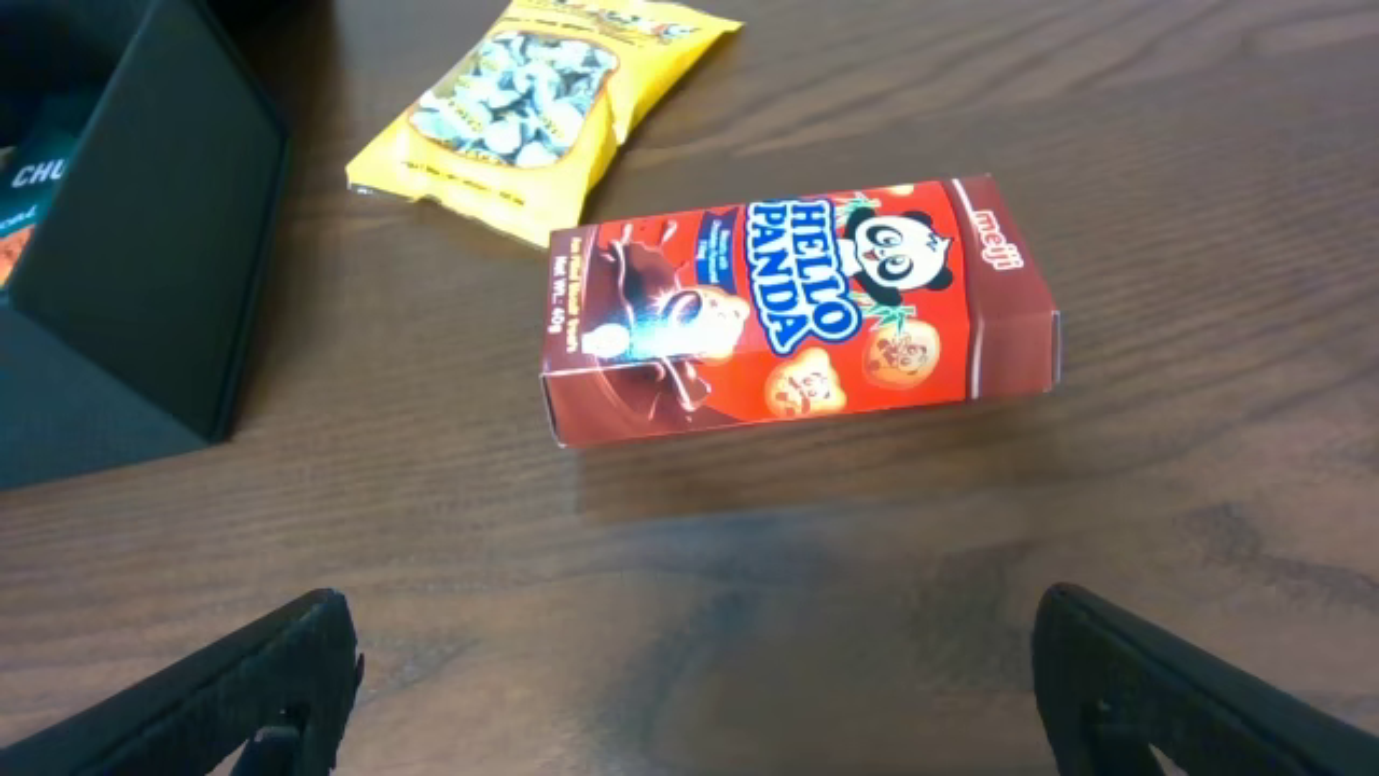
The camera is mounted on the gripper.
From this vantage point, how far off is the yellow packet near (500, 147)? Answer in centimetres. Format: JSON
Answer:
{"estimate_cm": 27.9}
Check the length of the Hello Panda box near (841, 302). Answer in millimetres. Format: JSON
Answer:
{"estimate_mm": 138}
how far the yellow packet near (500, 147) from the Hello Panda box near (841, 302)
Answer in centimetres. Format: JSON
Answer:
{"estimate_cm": 16.3}
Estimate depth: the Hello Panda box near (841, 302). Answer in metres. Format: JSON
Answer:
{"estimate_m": 0.191}
